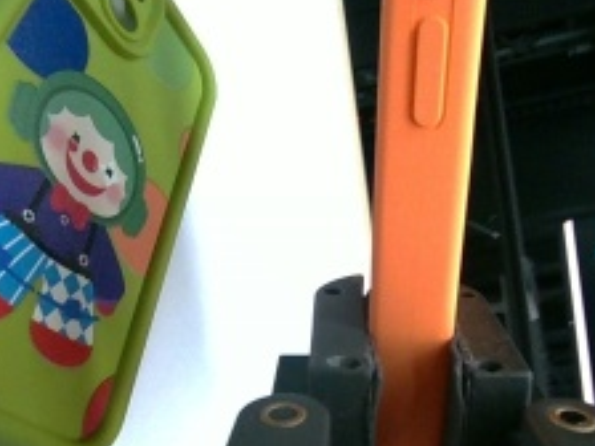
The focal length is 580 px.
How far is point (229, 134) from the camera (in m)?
0.25
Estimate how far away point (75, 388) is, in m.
0.14
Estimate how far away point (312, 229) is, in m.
0.33
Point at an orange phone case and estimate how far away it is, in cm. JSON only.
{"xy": [434, 14], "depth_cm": 7.1}
